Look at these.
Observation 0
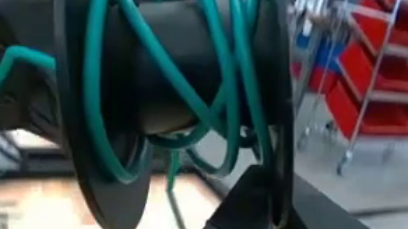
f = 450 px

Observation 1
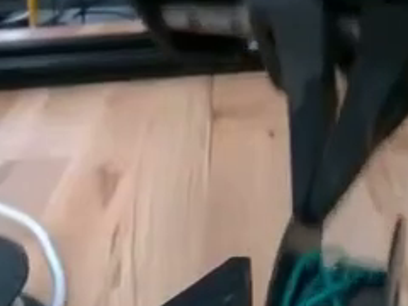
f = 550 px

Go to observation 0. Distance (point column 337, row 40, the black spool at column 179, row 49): 348 cm
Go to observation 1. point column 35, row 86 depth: 48 cm
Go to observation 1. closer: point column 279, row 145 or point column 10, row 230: point column 10, row 230
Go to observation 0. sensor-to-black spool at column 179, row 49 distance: 11 cm
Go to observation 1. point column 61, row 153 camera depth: 37 cm
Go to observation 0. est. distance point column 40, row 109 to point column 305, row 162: 307 cm
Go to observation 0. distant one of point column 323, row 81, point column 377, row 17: point column 323, row 81
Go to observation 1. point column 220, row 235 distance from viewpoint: 27 cm
